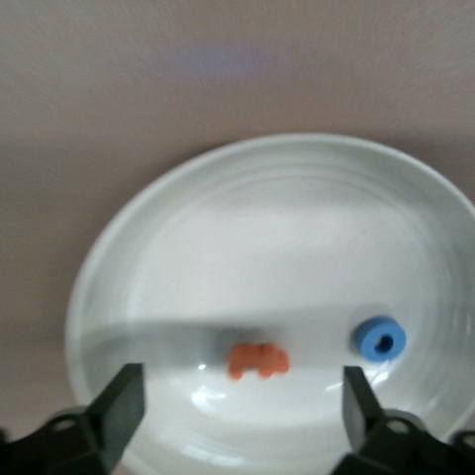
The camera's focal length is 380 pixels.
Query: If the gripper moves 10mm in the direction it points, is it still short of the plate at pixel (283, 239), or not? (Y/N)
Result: Y
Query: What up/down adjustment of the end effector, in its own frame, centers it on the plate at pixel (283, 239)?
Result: 57mm up
